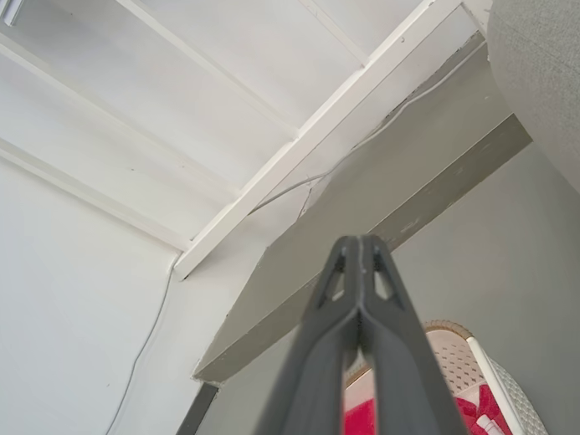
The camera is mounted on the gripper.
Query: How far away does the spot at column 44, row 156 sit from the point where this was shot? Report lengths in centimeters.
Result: 90.2
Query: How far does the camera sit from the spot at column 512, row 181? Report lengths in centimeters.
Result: 63.5
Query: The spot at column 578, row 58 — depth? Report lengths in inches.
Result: 9.6
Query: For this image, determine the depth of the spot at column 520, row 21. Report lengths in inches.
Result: 12.4
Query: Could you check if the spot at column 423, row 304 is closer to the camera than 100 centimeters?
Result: Yes.
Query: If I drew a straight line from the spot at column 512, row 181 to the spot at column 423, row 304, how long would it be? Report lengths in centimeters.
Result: 25.2
